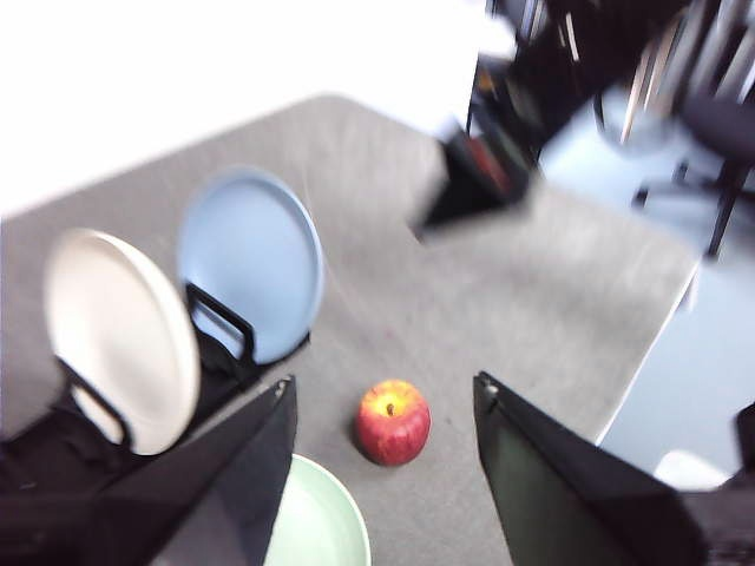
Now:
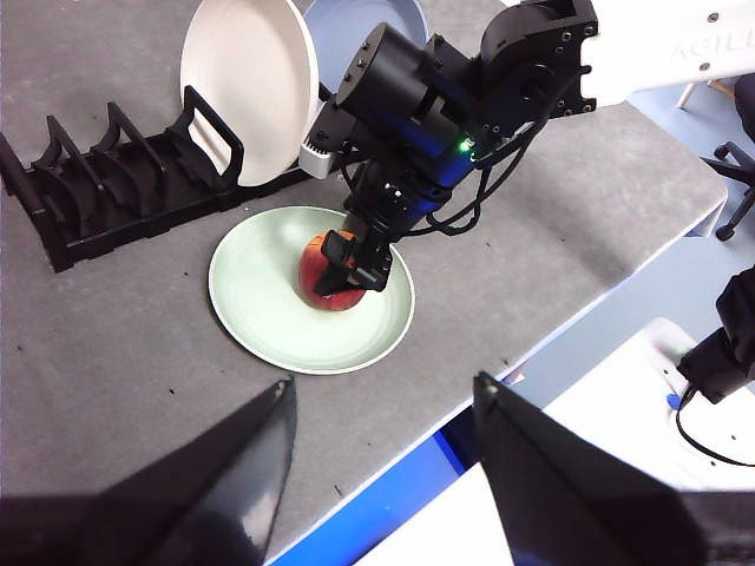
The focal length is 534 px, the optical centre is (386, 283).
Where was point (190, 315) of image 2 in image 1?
out of view
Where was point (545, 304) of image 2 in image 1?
hidden
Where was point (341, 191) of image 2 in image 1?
hidden
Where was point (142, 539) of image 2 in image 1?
on the gripper
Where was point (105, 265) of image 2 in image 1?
out of view
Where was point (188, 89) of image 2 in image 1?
[60, 359]
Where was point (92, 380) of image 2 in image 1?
out of view
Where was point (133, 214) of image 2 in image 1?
hidden
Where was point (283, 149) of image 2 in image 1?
[176, 403]
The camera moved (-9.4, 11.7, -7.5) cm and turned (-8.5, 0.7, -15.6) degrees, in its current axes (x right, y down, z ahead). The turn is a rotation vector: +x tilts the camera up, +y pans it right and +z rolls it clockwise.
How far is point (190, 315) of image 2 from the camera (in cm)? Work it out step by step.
In image 1: out of view, so can't triangulate
Depth ~ 49.2 cm
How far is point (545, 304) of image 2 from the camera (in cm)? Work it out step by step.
In image 1: hidden, so can't triangulate
Depth ~ 61.2 cm
